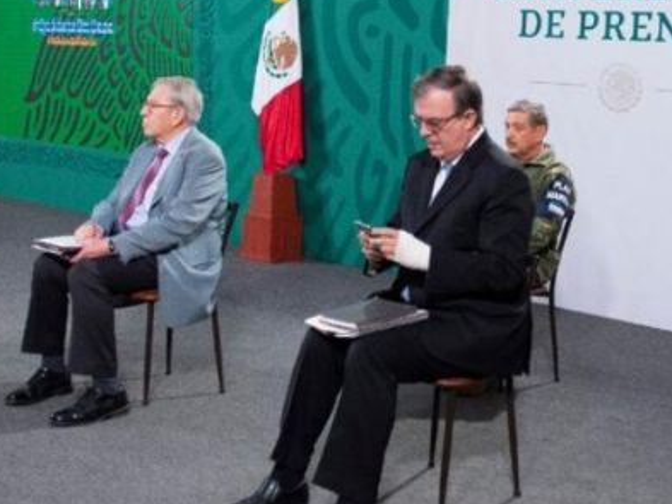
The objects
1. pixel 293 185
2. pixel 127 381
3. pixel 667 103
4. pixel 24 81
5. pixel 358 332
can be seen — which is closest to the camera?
pixel 358 332

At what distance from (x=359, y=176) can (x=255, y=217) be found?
69cm

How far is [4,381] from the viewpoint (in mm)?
4573

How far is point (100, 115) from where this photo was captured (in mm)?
9584

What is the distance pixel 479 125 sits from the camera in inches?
130

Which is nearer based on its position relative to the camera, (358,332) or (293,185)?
(358,332)

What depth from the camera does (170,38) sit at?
8.97 m

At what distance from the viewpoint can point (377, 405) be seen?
3069 mm

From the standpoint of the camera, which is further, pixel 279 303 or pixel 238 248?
pixel 238 248

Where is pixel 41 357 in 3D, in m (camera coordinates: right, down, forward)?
(-1.07, 0.39, 4.55)

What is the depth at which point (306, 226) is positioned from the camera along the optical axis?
7.91 m

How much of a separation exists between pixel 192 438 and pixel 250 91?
15.1ft

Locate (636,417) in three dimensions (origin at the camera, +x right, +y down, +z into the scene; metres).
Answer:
(1.08, 0.60, 4.46)

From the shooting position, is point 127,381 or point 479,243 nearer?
point 479,243

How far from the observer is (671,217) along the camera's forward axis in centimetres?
596

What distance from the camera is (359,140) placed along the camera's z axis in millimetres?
7577

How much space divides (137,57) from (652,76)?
445 cm

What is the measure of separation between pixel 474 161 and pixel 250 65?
17.1 feet

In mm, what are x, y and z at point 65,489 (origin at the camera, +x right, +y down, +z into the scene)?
(-754, 664, 3475)

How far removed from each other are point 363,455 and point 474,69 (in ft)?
13.3

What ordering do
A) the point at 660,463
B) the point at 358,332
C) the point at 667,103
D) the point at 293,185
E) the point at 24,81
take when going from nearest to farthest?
1. the point at 358,332
2. the point at 660,463
3. the point at 667,103
4. the point at 293,185
5. the point at 24,81

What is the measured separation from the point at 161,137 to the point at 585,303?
2905 mm

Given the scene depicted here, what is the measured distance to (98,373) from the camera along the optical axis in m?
4.09
